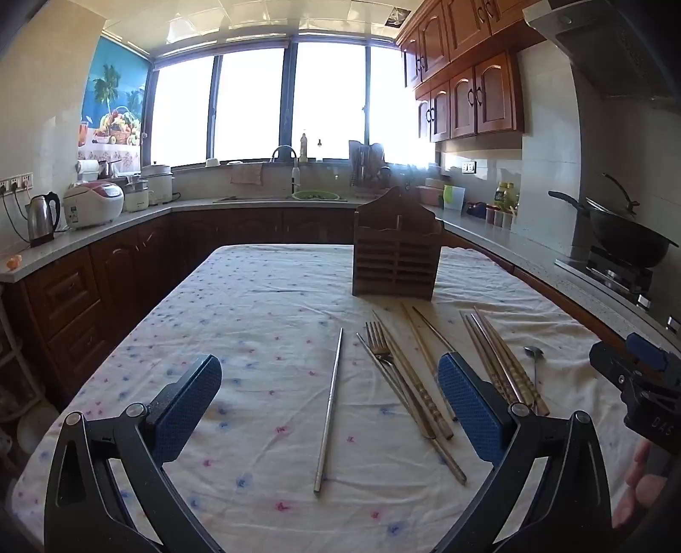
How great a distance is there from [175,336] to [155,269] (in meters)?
1.23

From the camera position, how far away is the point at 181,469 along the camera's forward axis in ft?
0.44

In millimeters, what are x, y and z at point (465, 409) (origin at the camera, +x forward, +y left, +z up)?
(79, -51, -48)

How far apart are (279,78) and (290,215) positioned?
1.38m

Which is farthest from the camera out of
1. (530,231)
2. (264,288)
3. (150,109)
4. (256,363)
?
(150,109)

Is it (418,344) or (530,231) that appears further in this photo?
(530,231)

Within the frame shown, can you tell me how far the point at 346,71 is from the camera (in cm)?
171.5

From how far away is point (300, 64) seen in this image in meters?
1.67

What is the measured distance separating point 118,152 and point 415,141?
2415 millimetres

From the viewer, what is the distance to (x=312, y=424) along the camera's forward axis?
19.7 centimetres

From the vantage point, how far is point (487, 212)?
1121 millimetres

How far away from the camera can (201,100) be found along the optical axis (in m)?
1.71

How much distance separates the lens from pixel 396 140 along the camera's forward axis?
1.94m

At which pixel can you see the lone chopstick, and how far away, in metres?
(329, 409), 0.213 metres

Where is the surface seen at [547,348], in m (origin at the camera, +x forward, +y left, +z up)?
(0.276, -0.325, -0.102)

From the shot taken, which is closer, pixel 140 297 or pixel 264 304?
pixel 264 304

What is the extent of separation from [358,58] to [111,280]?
2.40 meters

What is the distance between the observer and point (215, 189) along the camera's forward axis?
184.3cm
